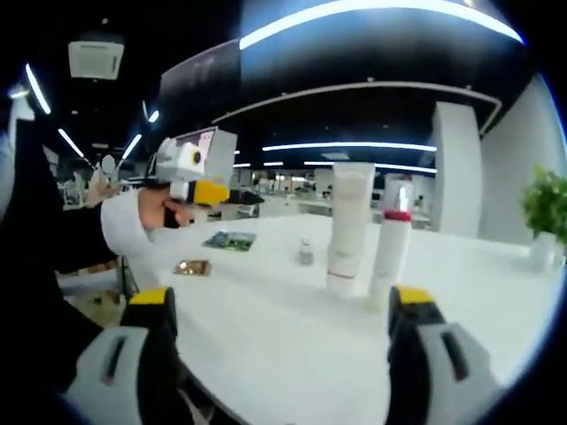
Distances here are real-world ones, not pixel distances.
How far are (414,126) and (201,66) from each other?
13.863ft

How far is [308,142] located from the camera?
4.803 m

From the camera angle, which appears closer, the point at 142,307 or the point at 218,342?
the point at 142,307

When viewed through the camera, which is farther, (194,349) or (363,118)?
(363,118)

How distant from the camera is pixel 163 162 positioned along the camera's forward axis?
0.255m

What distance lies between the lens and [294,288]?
0.865 ft

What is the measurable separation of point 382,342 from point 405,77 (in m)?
3.168

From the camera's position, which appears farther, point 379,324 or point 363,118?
point 363,118

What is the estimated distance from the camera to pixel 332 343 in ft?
0.473

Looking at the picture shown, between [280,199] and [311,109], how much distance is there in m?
2.119

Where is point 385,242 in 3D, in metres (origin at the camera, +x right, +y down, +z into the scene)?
(0.123, 0.039, 0.195)

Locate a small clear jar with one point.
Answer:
(306, 252)

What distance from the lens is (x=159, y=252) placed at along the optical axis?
1.059 ft

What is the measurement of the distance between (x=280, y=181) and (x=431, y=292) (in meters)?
5.109

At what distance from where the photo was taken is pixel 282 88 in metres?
2.901

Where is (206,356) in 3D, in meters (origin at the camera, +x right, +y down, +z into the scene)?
(-0.066, 0.128, 0.114)

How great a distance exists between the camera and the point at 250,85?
2.854 metres

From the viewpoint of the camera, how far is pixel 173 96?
30.07 inches
